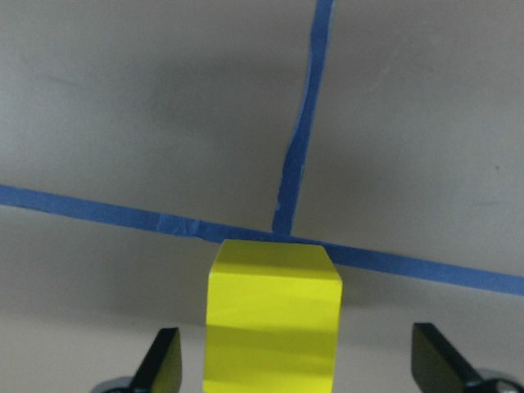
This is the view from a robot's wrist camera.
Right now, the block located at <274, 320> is 0.8 inches from the gripper tips.
